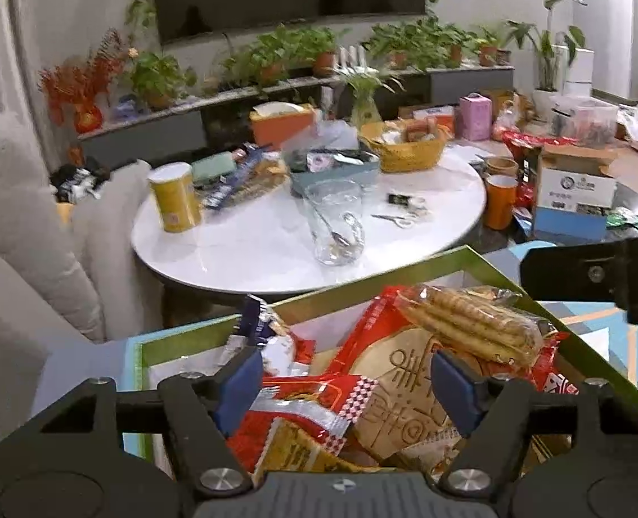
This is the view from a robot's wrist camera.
- What distance is the blue-and-red pouch located at column 260, row 325 from the camera at, in centimetres? No need to be exact.
- approx. 28 cm
- What's the z-distance of the biscuit sleeve located at column 468, row 323 from the camera, in centimetres? No need to be exact.
- approx. 22 cm
- How much farther off is the point at column 244, row 131 than the round tan wafer pack located at column 400, row 387, in centimetres? No need to be exact.
- approx. 196 cm
- If I'm looking through this camera, how far away is the point at column 478, row 4, in centimetres? No need to be exact.
- approx. 229 cm
- What's the distance between the blue-and-red pouch located at column 260, row 325 and the round tan wafer pack located at column 400, row 387, in centimetres? No need to be exact.
- approx. 10 cm
- What's the depth of the point at column 534, row 110 in this frame, in centimetres? No need to be exact.
- approx. 256 cm
